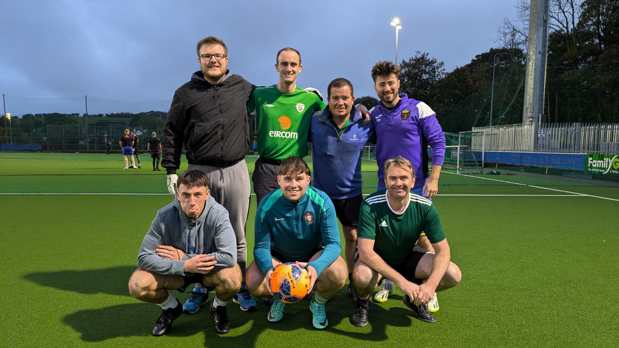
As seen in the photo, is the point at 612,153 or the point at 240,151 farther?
the point at 612,153

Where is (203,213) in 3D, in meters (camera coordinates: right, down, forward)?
(-0.81, 0.30, 2.96)

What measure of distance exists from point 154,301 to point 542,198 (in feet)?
29.3

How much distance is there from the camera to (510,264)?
4.27 metres

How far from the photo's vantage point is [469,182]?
12828 millimetres

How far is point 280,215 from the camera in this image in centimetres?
307

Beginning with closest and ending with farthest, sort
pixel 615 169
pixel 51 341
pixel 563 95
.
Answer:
pixel 51 341 → pixel 615 169 → pixel 563 95

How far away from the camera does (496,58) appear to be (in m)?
41.6

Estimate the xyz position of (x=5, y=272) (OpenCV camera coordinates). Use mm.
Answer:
(-3084, 1001, 3910)

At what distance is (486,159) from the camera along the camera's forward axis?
21.5 m

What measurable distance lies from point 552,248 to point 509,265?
107 cm

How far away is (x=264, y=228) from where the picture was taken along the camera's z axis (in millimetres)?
3078

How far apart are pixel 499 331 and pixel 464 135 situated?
19590mm

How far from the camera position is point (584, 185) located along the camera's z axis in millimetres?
11742

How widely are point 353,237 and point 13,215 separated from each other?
625 cm

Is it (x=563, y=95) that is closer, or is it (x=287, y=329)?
(x=287, y=329)

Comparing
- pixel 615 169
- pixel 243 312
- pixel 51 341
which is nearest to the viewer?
pixel 51 341

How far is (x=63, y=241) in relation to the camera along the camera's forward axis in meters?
5.14

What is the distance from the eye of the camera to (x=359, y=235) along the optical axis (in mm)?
3064

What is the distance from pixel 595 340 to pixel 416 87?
43.6 meters

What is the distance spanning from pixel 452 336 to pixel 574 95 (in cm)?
2448

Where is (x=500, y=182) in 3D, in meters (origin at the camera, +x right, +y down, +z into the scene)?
(6.33, 0.27, 12.77)
